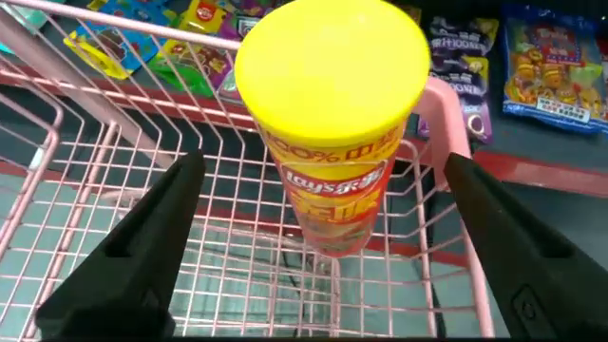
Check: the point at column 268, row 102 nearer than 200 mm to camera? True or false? true
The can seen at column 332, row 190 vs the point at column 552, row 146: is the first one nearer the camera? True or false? true
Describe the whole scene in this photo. A Lay's canister with a bright yellow lid is held above a pink wire basket, between two dark gripper fingers. Behind the basket, colorful snack packets are laid out on a dark shelf with a red edge. A pale floor shows through the wires.
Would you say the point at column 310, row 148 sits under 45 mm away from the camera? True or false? false
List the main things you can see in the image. A yellow-lidded Lay's canister, a pink wire basket, two dark gripper fingers, colorful snack packets and a dark shelf with a red edge.
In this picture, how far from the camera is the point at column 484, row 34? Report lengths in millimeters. about 519 mm
